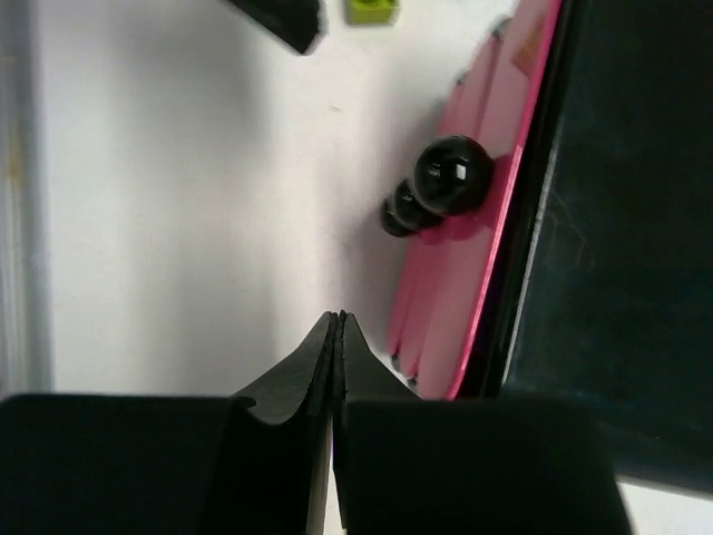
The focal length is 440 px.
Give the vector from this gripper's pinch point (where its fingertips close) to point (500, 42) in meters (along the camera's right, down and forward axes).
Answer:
(0.069, -0.118, 0.040)

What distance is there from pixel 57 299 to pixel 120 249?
0.055 m

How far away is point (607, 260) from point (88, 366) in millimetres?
317

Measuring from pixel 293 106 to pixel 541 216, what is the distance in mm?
225

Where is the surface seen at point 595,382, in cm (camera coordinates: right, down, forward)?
(7.3, 3.3, 13.3)

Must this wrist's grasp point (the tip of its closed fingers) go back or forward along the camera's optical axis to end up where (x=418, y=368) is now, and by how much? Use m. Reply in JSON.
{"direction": "forward", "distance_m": 0.041}

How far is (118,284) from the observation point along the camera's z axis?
0.978ft

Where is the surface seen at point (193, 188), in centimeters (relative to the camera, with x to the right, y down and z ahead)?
(-11.3, -5.9, 30.1)

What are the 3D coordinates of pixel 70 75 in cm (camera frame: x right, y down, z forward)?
(-19.4, -13.5, 29.3)

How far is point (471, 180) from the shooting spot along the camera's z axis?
150 mm

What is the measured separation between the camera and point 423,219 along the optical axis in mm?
207

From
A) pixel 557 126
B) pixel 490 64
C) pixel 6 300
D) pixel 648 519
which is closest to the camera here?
pixel 557 126

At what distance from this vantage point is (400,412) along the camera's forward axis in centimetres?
3.3

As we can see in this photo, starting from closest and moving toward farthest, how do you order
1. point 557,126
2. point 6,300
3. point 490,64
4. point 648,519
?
point 557,126
point 490,64
point 6,300
point 648,519

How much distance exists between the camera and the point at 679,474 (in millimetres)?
143

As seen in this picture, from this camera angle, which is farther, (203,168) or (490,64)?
(203,168)

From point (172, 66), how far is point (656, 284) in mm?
311

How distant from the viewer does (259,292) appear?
307mm

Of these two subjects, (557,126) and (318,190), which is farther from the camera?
(318,190)

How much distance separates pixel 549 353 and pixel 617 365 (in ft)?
0.074

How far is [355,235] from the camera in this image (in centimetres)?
31.1

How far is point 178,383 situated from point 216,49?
234mm

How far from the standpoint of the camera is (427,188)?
157mm

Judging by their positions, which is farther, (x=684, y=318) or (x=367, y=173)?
(x=367, y=173)

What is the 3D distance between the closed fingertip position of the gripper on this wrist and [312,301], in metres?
0.162

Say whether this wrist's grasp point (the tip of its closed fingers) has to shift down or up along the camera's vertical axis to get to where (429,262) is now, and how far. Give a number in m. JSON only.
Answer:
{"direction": "up", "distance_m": 0.023}

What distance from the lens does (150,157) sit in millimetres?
298
